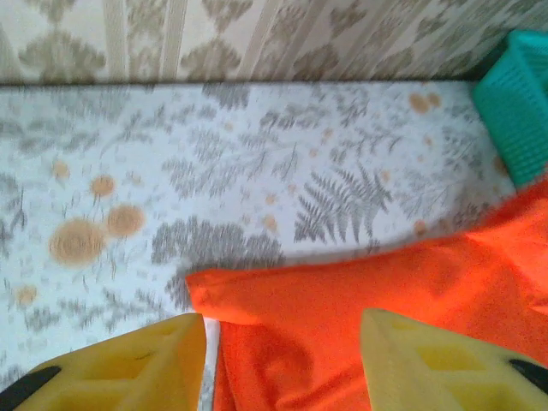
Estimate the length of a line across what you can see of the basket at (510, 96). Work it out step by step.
Real size ≈ 22.0 cm
Edges: (510, 32), (510, 176)
Size in the image = 176 - 32 = 144 px
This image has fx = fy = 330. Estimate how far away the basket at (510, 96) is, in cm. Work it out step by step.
Depth = focal length * real size / size in the image = 330 * 22.0 / 144 = 50.4 cm
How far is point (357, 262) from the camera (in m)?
0.36
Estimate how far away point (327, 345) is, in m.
0.30
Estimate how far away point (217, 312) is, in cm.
28.9
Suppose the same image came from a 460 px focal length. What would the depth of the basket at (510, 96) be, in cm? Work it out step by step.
Depth = focal length * real size / size in the image = 460 * 22.0 / 144 = 70.3 cm
